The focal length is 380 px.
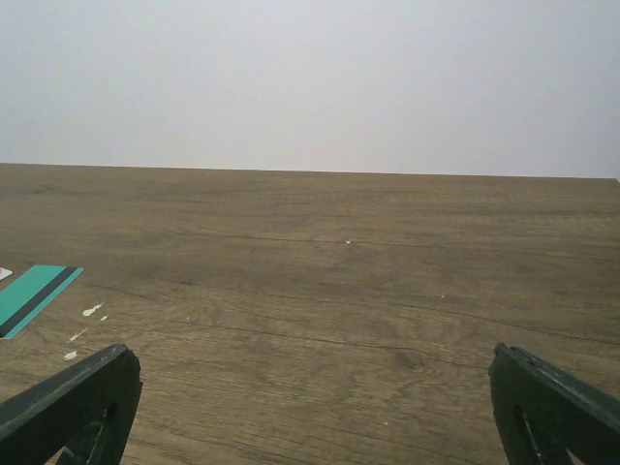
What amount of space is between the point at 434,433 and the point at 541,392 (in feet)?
0.503

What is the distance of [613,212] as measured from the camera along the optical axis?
0.387 meters

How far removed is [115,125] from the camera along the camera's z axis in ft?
1.747

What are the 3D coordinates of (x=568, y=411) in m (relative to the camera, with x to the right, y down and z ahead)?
(0.047, 0.032, 0.067)

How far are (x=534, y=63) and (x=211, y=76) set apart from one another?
0.370m

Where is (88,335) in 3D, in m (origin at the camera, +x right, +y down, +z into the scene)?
(-0.163, 0.077, 0.278)

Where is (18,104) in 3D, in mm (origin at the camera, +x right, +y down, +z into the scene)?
(-418, -185, 540)

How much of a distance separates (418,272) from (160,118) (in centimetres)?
40.1

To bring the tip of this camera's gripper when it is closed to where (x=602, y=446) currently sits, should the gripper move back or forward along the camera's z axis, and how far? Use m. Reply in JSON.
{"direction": "back", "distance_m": 0.035}

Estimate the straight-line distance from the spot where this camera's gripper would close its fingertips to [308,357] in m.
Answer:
0.164

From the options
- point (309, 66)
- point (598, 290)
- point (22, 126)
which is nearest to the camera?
point (598, 290)

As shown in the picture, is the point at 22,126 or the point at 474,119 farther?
the point at 22,126

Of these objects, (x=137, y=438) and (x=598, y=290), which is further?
(x=598, y=290)

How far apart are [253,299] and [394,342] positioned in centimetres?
11.5

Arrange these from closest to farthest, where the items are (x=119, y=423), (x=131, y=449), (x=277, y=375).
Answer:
(x=119, y=423)
(x=131, y=449)
(x=277, y=375)

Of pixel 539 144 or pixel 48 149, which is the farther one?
pixel 48 149

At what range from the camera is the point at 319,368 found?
0.244 meters

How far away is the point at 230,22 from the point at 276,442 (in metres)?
0.429

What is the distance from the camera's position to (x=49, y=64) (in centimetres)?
49.8

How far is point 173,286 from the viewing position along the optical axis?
32.3 centimetres

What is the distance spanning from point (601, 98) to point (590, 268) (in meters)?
0.216

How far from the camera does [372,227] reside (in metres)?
0.387

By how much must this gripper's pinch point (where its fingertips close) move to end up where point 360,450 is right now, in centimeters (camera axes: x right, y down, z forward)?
(2.6, 8.1, 10.3)

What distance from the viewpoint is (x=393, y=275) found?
12.60 inches

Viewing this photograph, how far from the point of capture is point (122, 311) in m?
0.299

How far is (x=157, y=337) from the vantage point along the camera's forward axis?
0.899ft

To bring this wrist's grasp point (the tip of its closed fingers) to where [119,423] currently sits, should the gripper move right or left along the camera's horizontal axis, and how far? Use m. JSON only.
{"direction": "left", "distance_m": 0.045}
